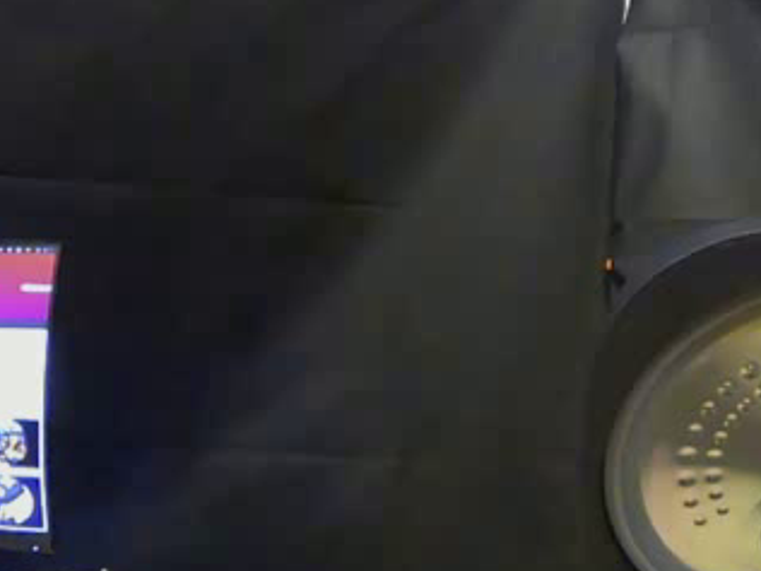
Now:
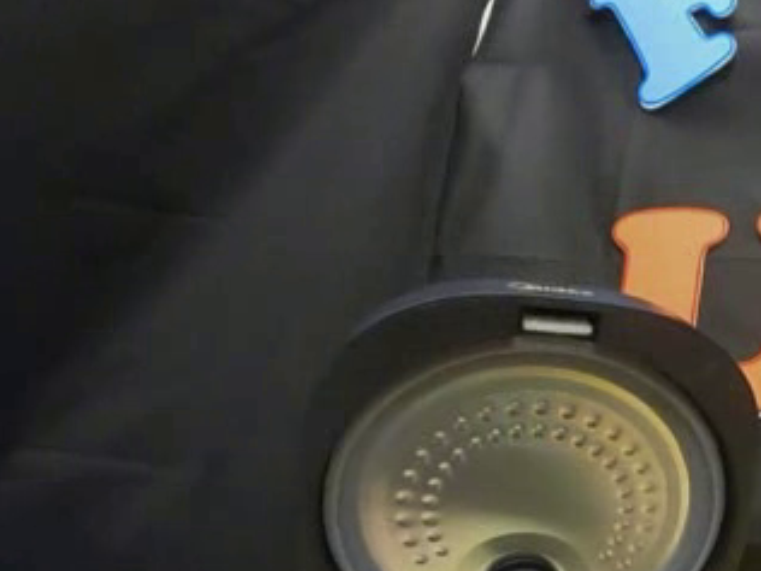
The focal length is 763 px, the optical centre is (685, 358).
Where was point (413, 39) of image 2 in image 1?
[561, 14]
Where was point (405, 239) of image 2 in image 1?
[582, 213]
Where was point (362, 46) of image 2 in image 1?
[511, 26]
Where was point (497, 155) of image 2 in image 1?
[665, 123]
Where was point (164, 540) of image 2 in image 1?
[360, 531]
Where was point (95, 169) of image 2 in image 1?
[255, 166]
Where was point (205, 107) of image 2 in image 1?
[362, 96]
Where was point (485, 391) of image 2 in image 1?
out of view
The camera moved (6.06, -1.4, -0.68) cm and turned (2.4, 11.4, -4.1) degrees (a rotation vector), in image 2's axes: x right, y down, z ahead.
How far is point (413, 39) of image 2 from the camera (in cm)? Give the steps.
Match in image 1: (561, 14)
Lens distortion: too large to triangulate
Depth ~ 99.3 cm
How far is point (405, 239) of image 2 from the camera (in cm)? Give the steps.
Match in image 1: (582, 213)
Lens distortion: too large to triangulate
Depth ~ 101.3 cm
